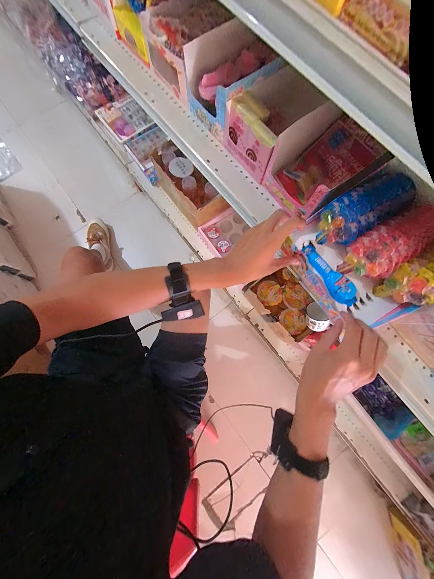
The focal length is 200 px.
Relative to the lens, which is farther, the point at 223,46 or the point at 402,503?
the point at 402,503

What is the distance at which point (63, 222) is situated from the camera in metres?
1.09

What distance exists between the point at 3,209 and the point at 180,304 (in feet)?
4.41

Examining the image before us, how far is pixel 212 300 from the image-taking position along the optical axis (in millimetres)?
993

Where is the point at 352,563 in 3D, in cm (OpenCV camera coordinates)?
(62.5, 126.7, 93.2)

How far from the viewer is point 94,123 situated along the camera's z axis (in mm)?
998

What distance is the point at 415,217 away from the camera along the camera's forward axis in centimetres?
29.8

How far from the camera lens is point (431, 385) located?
1.220 ft

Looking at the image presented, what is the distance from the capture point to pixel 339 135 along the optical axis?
417 millimetres

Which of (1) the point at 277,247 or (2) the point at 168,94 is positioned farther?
(2) the point at 168,94

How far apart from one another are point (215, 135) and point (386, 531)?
5.136ft

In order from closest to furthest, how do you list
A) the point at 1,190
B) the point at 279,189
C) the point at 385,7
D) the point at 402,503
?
the point at 385,7 → the point at 279,189 → the point at 402,503 → the point at 1,190

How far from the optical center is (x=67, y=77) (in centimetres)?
87.4

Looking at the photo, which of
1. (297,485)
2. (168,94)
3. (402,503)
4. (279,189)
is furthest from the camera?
(402,503)

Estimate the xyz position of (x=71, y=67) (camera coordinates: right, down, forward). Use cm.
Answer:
(-64.6, -98.4, 89.4)

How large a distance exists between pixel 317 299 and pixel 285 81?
46.8 centimetres

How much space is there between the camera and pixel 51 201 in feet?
3.79

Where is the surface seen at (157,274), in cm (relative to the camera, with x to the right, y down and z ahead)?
(-9.3, -2.3, 31.6)

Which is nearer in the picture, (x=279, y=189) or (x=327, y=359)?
(x=327, y=359)

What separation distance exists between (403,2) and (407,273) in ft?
0.90

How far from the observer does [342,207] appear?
0.981 ft

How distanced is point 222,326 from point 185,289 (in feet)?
2.17

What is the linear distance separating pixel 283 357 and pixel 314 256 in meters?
0.55
